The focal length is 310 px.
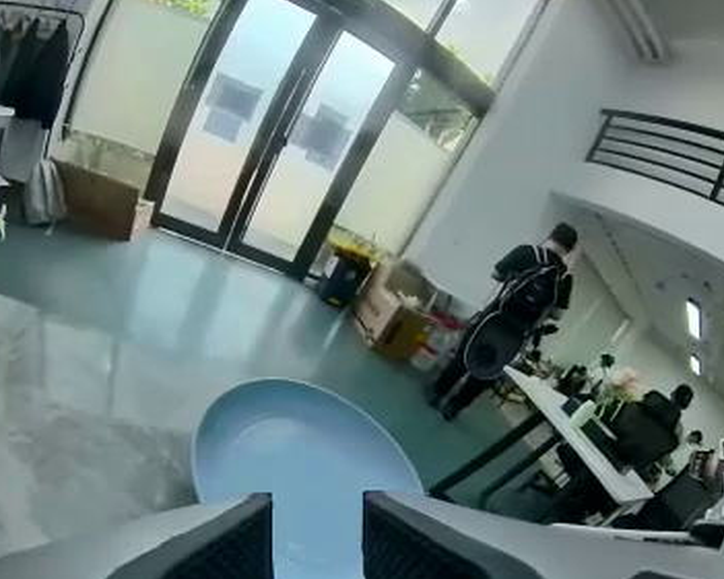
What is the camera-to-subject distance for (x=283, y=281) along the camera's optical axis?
2857 millimetres

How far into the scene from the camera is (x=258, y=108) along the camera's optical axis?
2.395 metres

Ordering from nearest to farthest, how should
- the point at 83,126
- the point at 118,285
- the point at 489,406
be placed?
the point at 118,285 → the point at 83,126 → the point at 489,406

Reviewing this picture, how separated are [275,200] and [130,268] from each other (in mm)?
1445

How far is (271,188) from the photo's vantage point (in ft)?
8.858

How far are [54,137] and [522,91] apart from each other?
13.233 ft

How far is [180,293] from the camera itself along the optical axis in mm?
1719

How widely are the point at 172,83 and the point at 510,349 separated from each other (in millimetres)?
3144

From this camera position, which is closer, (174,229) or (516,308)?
(516,308)

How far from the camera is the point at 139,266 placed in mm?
1719

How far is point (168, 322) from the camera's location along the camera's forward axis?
4.630 feet

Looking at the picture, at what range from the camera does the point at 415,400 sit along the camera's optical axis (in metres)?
2.206

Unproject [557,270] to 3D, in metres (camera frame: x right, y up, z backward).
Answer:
(1.253, 0.148, -1.907)

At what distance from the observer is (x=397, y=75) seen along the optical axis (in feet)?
8.687

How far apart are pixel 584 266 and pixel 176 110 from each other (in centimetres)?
521.1

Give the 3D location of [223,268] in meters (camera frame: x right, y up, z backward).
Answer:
(-1.116, 0.194, -2.400)

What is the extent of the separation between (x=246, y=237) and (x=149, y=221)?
0.875 meters

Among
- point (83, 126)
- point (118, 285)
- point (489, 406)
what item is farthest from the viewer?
point (489, 406)

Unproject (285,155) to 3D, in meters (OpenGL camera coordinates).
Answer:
(-0.633, 1.191, -2.631)

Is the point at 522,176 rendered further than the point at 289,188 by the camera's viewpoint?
Yes

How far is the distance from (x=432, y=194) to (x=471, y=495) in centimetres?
276.2

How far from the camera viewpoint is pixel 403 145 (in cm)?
297.3

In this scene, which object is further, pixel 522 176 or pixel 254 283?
pixel 522 176
